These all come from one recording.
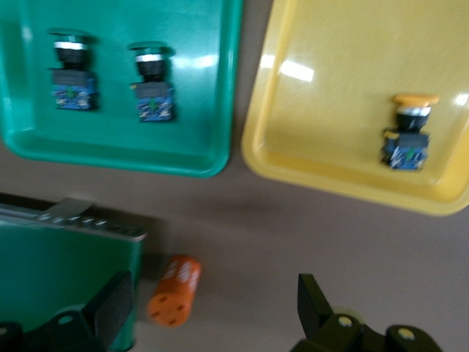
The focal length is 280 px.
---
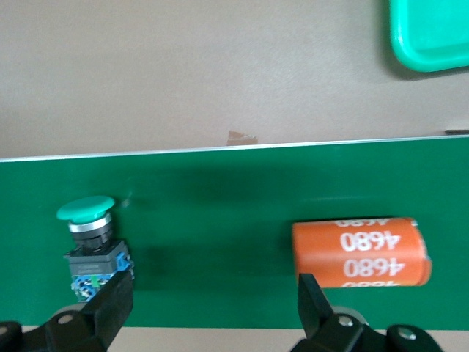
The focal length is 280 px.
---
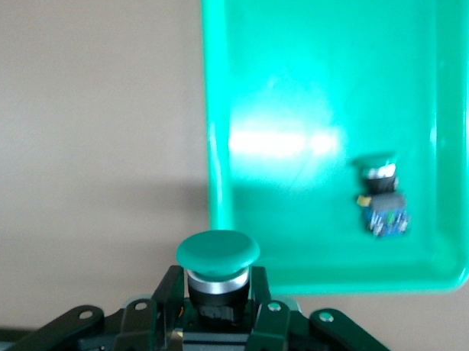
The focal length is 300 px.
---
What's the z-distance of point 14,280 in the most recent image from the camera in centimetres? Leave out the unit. 32.3
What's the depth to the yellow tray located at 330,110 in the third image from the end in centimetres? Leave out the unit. 31.4
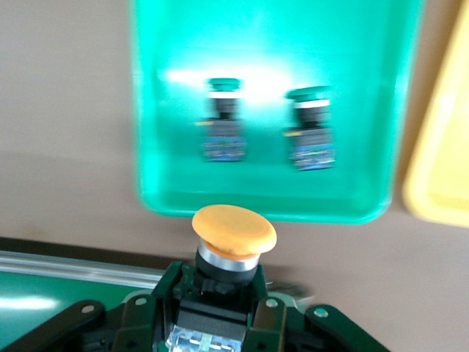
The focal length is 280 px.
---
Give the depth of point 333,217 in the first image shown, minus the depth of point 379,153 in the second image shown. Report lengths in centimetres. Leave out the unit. 15.1
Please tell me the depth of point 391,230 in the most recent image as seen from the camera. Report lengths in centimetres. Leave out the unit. 32.0
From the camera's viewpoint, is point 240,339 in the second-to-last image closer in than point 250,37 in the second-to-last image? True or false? True
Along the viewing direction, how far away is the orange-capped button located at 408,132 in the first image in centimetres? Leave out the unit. 29.6
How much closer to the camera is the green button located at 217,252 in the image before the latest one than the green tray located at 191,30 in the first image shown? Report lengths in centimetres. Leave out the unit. 16.2
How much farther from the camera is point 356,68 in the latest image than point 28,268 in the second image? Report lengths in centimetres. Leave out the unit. 4.2
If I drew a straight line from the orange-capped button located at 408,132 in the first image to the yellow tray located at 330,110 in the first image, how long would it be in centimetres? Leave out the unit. 8.3
